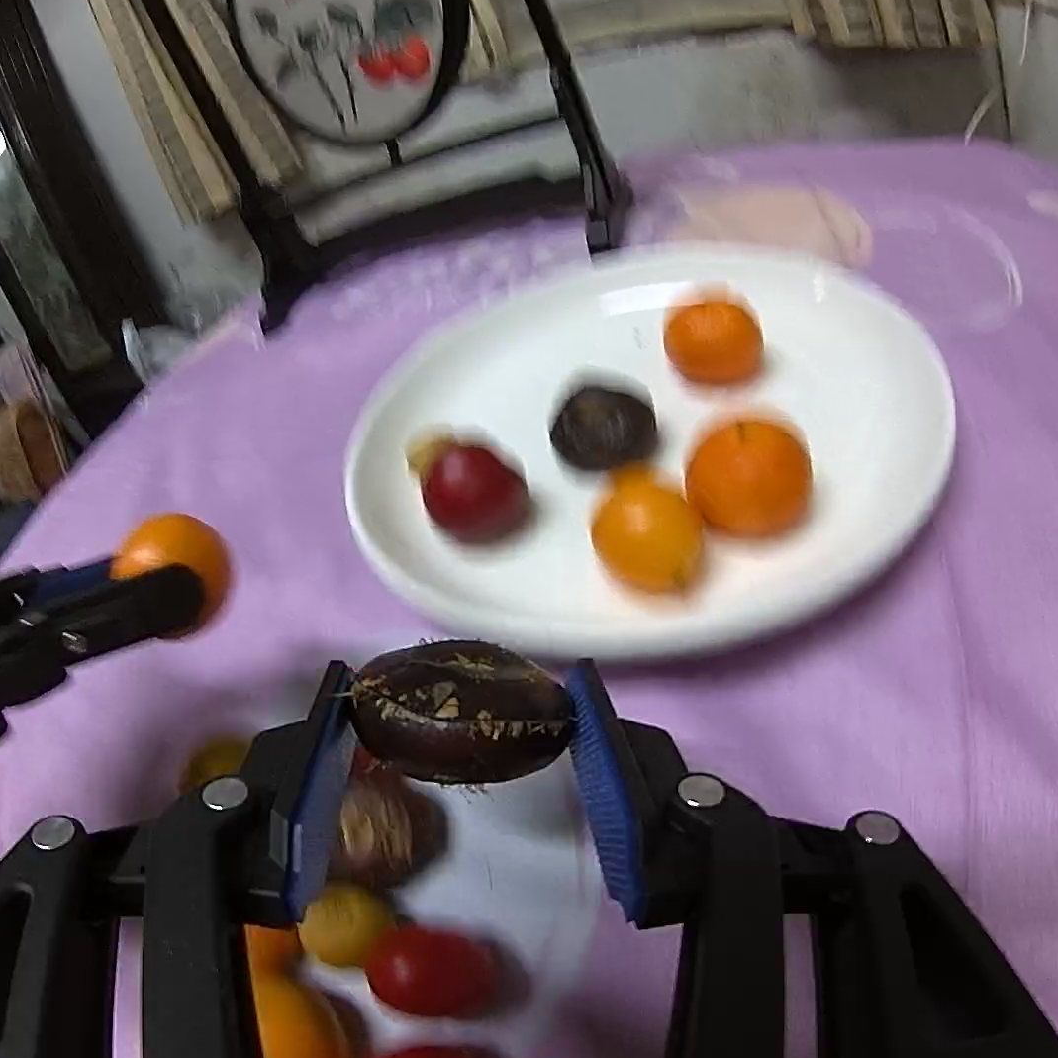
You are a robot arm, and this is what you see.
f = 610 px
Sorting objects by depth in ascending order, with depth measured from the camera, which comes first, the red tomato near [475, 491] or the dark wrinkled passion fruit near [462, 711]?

the dark wrinkled passion fruit

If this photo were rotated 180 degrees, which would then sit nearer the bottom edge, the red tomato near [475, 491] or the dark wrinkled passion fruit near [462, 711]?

the red tomato

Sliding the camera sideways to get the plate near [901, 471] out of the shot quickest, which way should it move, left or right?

left

